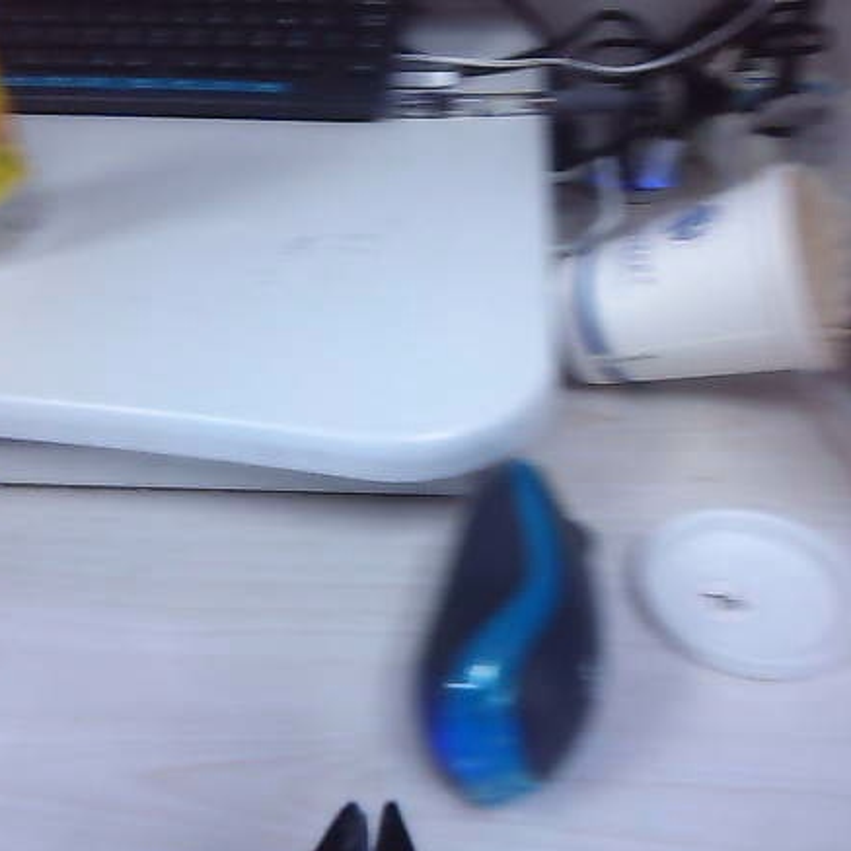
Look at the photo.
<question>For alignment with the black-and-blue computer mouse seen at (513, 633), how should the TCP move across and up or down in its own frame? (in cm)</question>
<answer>2.0 centimeters right, 6.2 centimeters down</answer>
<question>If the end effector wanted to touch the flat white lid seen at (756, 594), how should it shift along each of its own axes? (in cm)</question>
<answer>10.0 centimeters right, 10.1 centimeters down, 15.9 centimeters forward</answer>
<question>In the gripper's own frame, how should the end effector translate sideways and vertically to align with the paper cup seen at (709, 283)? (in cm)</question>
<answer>9.1 centimeters right, 2.6 centimeters down</answer>
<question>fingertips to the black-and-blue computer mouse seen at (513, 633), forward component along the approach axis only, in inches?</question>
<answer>3.8 inches</answer>
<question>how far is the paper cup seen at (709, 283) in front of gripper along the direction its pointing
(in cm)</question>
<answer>23.5 centimeters</answer>
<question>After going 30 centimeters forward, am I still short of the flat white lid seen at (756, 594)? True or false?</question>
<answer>False</answer>
